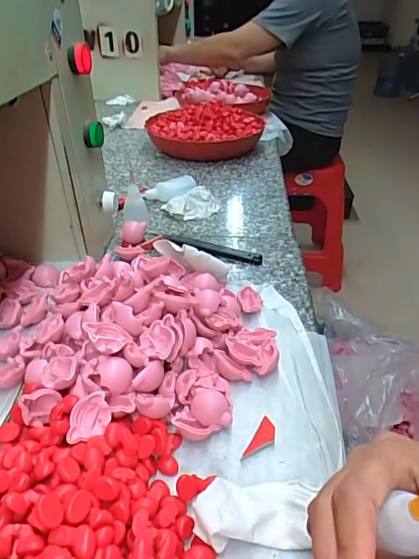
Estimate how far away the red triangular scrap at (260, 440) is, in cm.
31.7
